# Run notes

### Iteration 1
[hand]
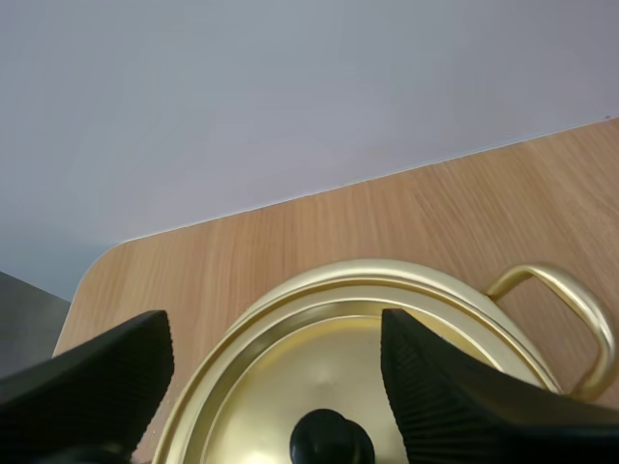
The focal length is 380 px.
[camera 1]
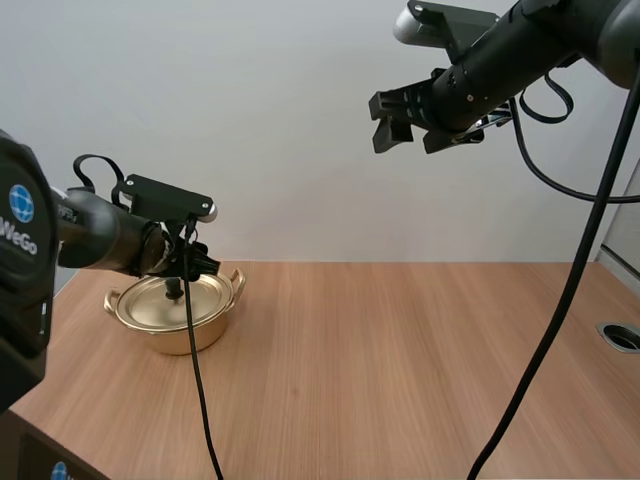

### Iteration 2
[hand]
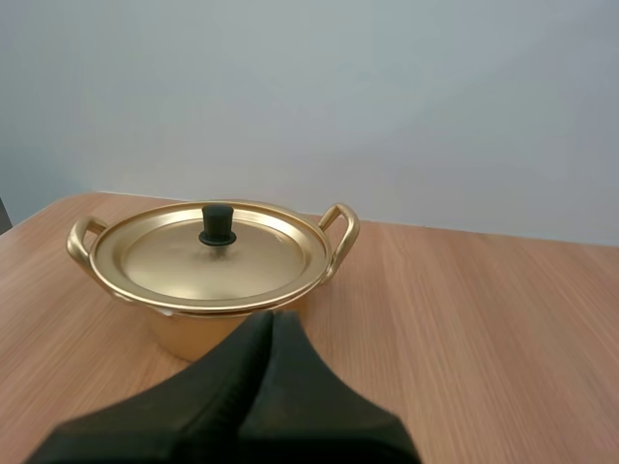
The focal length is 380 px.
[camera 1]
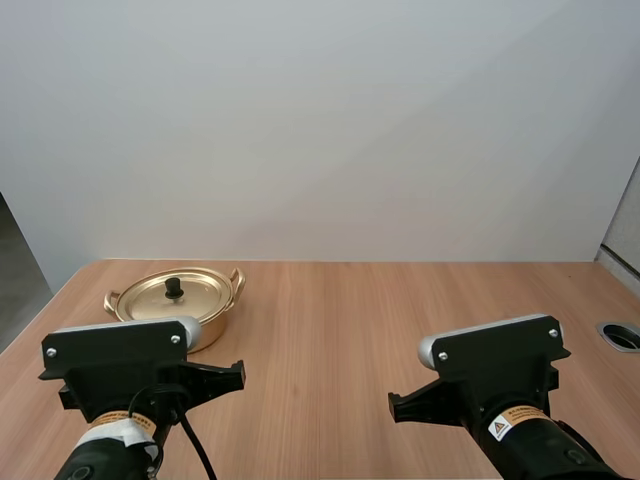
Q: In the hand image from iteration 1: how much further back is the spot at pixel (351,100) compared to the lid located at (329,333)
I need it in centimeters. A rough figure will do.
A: 8
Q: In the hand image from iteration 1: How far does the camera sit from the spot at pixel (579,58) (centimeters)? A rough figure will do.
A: 24
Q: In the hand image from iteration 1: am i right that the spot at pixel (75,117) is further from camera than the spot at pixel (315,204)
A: No
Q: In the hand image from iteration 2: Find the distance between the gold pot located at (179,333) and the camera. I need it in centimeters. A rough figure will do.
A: 26
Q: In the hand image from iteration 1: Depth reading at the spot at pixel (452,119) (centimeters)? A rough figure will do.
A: 28
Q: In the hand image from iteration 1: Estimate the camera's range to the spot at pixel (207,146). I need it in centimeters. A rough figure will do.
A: 28
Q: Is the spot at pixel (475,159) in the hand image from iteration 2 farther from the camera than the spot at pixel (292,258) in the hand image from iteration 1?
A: Yes
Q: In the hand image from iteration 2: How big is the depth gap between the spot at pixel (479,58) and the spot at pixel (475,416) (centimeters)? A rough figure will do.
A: 14
